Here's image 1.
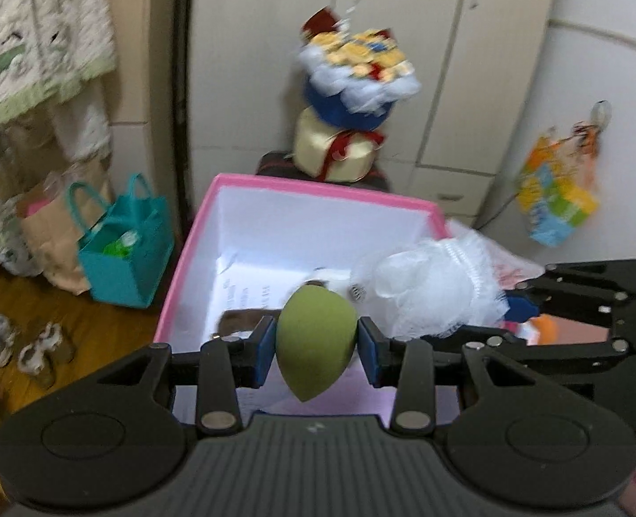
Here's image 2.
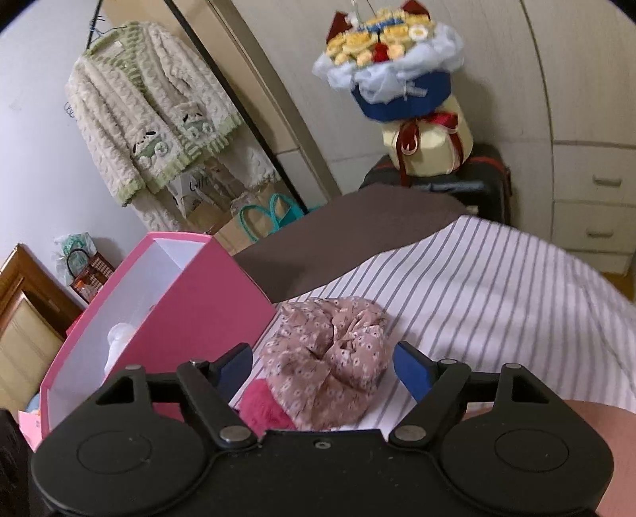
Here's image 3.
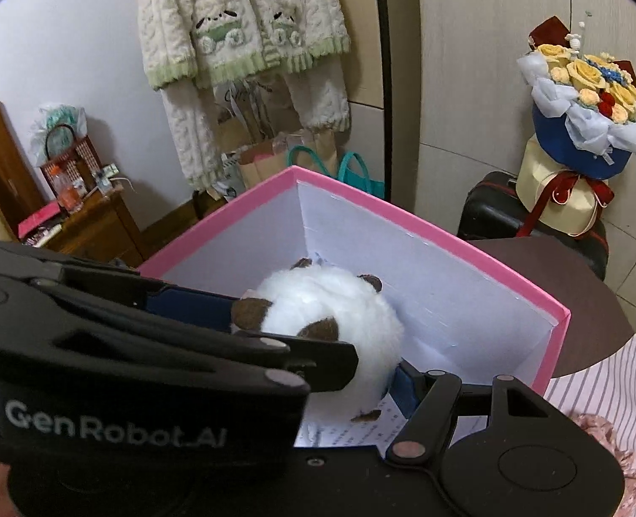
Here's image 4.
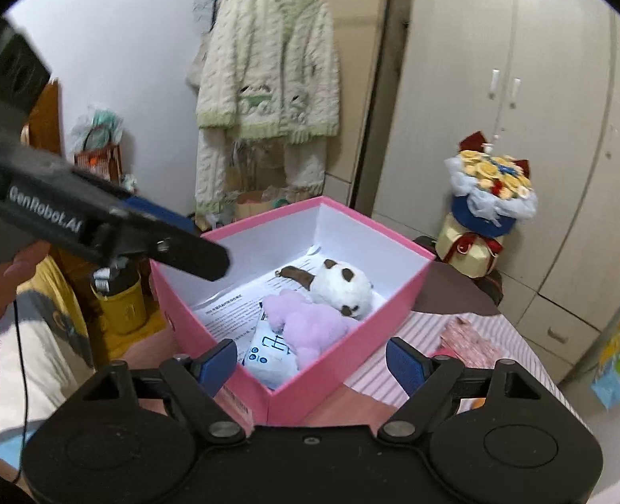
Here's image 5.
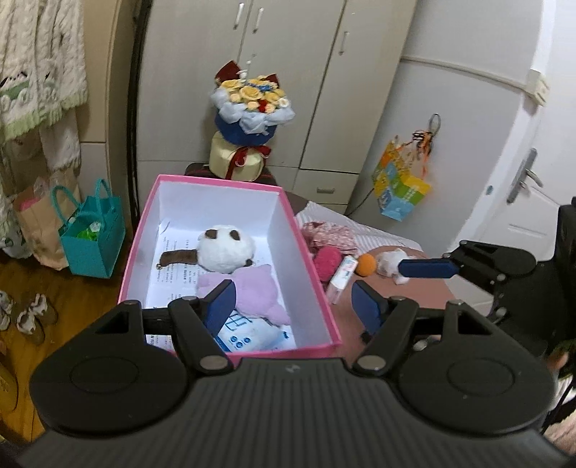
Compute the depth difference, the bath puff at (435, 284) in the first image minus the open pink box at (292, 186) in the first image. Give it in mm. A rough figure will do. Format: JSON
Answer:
{"estimate_mm": -147}
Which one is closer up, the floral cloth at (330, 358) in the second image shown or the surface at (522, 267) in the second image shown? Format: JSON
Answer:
{"estimate": "floral cloth at (330, 358) in the second image shown"}
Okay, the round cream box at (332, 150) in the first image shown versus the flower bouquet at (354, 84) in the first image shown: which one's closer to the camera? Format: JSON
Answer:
{"estimate": "flower bouquet"}
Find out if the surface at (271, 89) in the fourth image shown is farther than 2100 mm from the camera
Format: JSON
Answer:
{"estimate": false}
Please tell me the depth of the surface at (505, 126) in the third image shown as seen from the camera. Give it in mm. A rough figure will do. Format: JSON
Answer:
{"estimate_mm": 607}
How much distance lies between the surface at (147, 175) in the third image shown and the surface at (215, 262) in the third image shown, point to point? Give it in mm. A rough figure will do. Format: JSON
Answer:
{"estimate_mm": 1309}
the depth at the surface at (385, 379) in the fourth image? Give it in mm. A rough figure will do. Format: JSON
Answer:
{"estimate_mm": 325}
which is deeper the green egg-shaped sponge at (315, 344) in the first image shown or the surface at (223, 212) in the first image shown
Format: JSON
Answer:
{"estimate": "surface at (223, 212) in the first image shown"}
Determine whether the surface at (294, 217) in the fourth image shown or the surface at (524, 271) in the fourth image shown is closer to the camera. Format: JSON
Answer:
{"estimate": "surface at (294, 217) in the fourth image shown"}
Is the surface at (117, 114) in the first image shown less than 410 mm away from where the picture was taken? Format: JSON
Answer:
{"estimate": false}
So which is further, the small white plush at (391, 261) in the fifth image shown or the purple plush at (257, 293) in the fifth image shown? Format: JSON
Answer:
{"estimate": "small white plush"}
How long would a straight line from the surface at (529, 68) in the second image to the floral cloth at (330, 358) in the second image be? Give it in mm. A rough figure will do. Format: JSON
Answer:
{"estimate_mm": 733}
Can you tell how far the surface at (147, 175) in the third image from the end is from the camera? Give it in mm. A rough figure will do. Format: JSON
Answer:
{"estimate_mm": 1246}
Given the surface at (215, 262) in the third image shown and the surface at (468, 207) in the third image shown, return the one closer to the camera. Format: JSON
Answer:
{"estimate": "surface at (215, 262) in the third image shown"}
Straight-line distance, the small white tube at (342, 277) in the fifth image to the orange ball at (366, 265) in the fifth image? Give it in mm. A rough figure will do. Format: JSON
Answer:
{"estimate_mm": 86}
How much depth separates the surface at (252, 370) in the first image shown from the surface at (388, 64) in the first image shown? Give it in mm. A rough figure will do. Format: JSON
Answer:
{"estimate_mm": 467}
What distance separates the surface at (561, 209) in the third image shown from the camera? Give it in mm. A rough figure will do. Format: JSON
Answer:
{"estimate_mm": 443}
